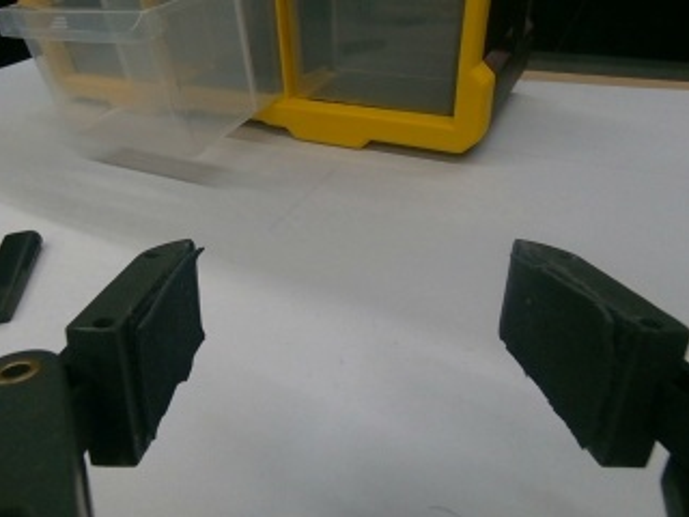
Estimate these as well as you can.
Of the drawer at pixel (141, 67) and the bar at pixel (3, 278), the one in front from the camera's view is the bar.
As the crow flies, the drawer at pixel (141, 67) to the bar at pixel (3, 278) is five inches.
Looking through the camera, the spot at (436, 330) is about seven inches away.
The spot at (289, 156) appears at a camera distance of twelve inches.
Checking the organizer at pixel (386, 74) against the spot at (160, 319), the farther from the camera turns out to be the organizer at pixel (386, 74).
The camera depth at the spot at (446, 375) is seven inches.
Measured point to point, the spot at (289, 156) and the organizer at pixel (386, 74) are three inches apart.
